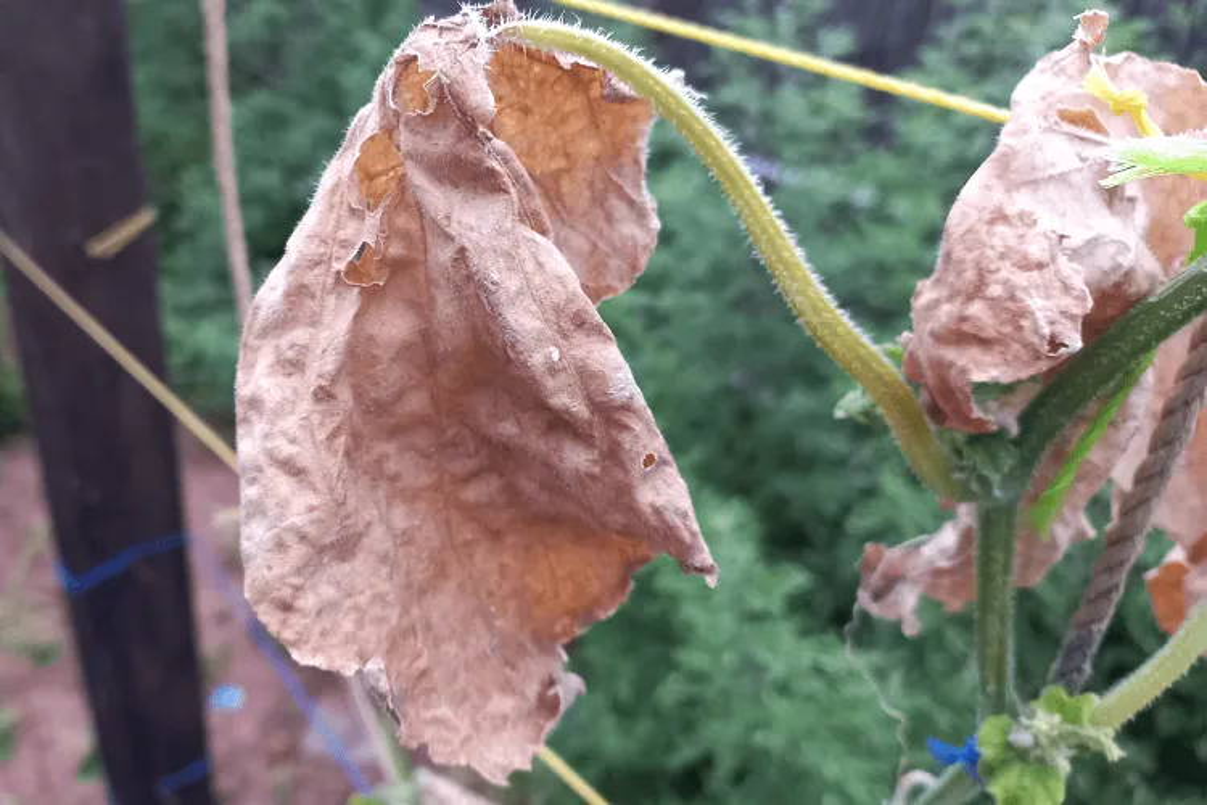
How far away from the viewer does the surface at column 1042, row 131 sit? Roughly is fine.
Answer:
27 centimetres
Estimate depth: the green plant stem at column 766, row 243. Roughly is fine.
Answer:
27 centimetres
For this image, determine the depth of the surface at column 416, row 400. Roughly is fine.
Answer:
27 centimetres
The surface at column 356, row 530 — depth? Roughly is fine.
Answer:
26 centimetres
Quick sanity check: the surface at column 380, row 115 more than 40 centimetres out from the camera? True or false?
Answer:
false
